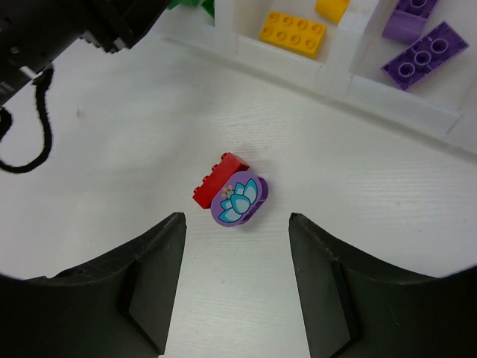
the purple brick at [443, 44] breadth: 3.0 centimeters
